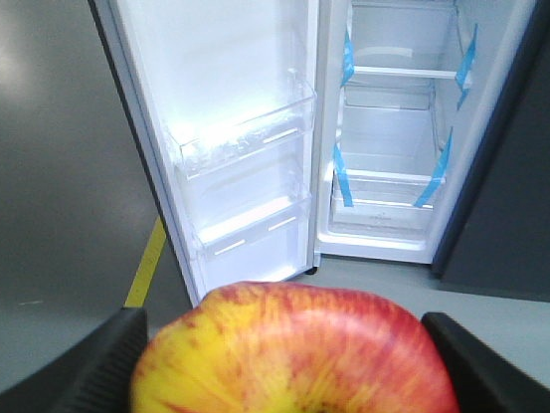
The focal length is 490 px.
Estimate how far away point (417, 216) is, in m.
1.45
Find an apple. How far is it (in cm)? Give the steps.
Pixel: (297, 382)
Edge pixels: (133, 380), (450, 380)
Apparent size = 450 − 133 = 317 px
Physical size ≈ 6.0 cm
Distance = focal length × physical size / apparent size = 490 × 6.0 / 317 = 9.3 cm
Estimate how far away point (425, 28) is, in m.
1.42
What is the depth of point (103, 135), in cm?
197.8
